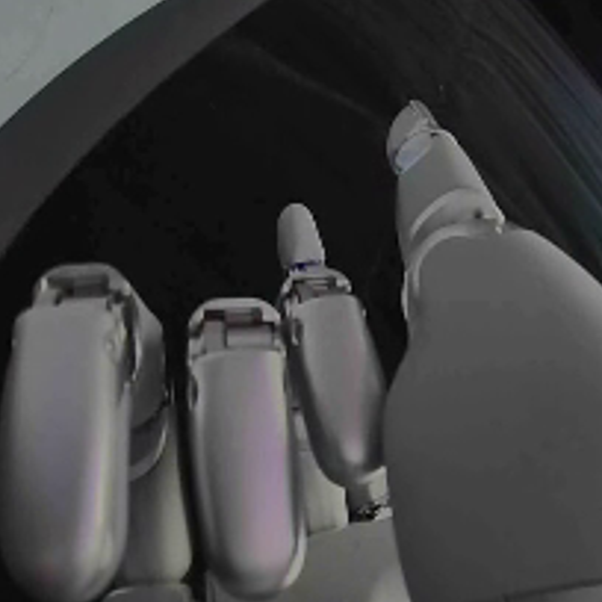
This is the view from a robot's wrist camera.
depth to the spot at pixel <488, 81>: 1279 mm
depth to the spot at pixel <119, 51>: 264 mm
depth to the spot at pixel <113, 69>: 270 mm
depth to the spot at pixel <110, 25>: 227 mm
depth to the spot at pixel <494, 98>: 1234 mm
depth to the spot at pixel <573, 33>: 2093 mm
